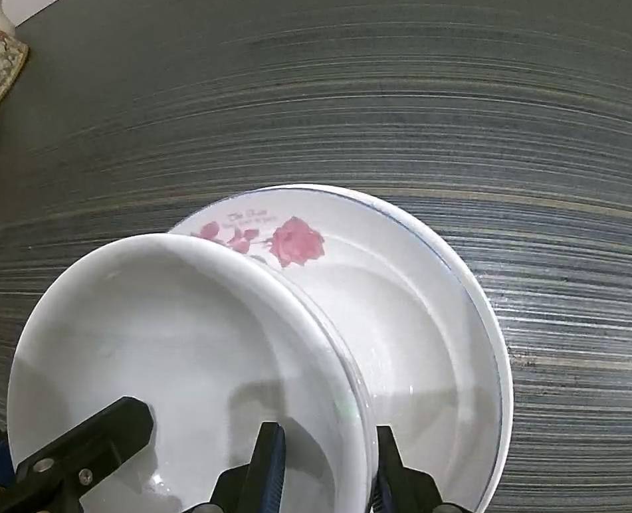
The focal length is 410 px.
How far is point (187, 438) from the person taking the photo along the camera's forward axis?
126 millimetres

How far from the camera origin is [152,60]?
0.28m

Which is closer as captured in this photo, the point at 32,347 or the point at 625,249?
the point at 32,347

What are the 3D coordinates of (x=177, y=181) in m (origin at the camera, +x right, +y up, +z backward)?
(-0.081, 0.046, -0.232)

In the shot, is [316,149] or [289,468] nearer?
[289,468]

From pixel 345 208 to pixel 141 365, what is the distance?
0.308 feet

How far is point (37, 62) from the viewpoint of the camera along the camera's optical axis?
1.187 feet

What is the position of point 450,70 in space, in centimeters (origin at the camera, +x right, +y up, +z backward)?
(7.5, 10.9, -21.0)

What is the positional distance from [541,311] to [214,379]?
0.14 metres

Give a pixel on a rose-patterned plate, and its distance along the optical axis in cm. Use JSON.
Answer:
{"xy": [411, 307], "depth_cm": 15.0}

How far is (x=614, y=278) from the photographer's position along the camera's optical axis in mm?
157

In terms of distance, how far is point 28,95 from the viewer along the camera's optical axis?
13.40 inches

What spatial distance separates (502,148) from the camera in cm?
18.9

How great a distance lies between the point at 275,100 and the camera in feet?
0.76

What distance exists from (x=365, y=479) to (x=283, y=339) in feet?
0.15

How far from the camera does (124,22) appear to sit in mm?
321

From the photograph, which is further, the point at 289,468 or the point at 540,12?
the point at 540,12

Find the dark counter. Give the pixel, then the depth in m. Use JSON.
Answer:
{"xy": [590, 181], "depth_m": 0.173}

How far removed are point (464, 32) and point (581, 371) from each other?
0.668 ft
